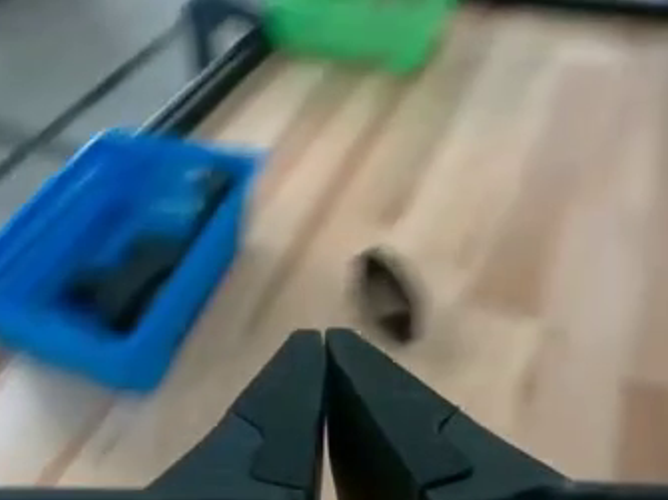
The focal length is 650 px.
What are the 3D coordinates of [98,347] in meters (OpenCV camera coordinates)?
(-0.105, 0.043, 0.277)

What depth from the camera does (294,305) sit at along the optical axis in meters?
0.363

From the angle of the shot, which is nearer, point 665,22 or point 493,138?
point 493,138

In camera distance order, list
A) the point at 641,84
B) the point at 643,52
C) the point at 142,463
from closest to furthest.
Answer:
the point at 142,463 < the point at 641,84 < the point at 643,52

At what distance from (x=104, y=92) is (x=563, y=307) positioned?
2274 millimetres

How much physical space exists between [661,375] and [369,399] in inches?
11.49

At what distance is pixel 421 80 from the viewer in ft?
1.761

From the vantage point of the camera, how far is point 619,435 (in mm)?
301

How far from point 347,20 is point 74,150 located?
1752 millimetres

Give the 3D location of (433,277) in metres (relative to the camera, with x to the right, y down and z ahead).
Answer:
(0.056, 0.016, 0.376)

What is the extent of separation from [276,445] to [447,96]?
482 mm

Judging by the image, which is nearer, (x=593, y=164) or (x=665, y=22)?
(x=593, y=164)

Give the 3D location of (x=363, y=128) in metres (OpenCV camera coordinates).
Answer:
(0.021, -0.091, 0.489)

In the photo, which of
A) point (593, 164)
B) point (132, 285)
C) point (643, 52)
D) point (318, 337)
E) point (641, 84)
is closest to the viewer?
point (318, 337)

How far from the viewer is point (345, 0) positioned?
62.4 cm

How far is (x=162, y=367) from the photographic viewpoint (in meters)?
0.321

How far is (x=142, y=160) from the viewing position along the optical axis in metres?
0.395

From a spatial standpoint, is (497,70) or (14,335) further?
(497,70)

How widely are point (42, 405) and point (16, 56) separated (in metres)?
2.701

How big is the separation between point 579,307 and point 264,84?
31.6 cm

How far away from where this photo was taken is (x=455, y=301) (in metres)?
0.362

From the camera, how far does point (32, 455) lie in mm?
297

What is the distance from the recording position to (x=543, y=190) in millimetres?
430
